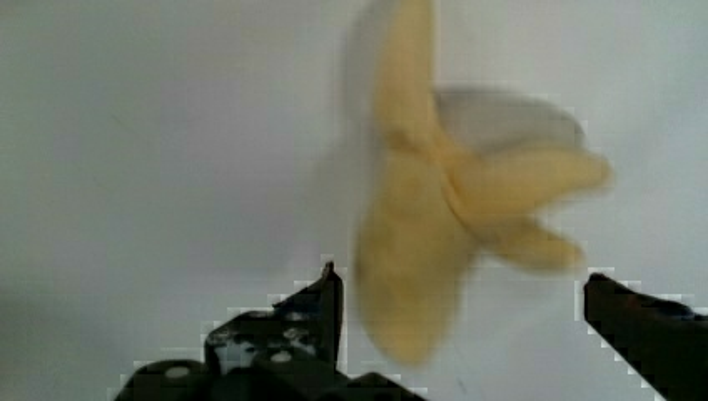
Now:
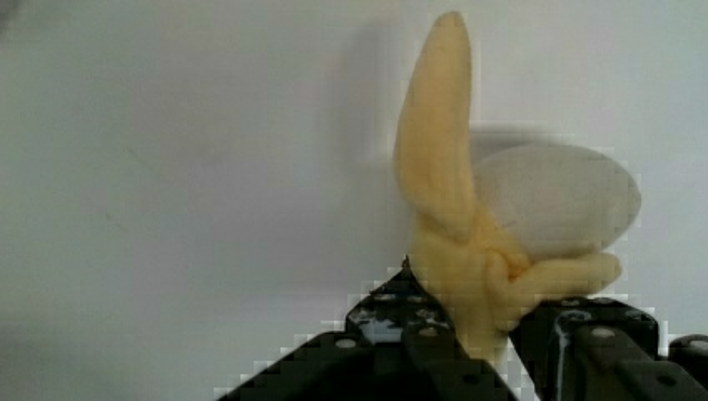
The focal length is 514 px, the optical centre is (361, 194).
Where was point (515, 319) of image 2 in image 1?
moved
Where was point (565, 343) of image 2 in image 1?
on the gripper
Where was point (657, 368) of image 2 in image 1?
on the gripper
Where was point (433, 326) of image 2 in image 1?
on the gripper
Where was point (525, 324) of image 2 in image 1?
on the gripper
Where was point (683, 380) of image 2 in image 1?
on the gripper
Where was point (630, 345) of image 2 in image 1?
on the gripper
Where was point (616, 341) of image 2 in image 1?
on the gripper
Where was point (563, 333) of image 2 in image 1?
on the gripper
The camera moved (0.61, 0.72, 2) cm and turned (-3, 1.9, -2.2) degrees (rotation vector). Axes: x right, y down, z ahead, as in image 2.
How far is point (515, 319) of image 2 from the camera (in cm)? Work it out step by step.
Same point in image 1: it moved, so can't triangulate
Depth ≈ 14.6 cm
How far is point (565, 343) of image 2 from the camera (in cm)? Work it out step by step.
Same point in image 1: it moves with the camera, so can't triangulate
Depth ≈ 12.4 cm
